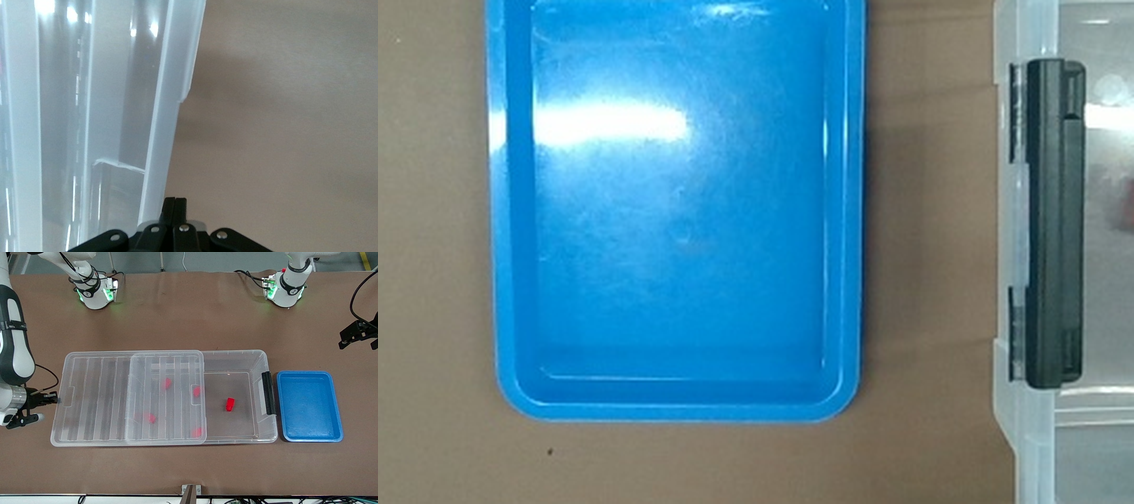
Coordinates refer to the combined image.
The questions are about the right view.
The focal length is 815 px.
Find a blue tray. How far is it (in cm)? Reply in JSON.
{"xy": [515, 177], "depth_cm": 58.3}
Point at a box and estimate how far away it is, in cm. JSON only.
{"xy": [1038, 454], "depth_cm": 45.5}
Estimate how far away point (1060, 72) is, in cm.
42.7
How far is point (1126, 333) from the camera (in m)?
0.62
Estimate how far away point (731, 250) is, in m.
0.61
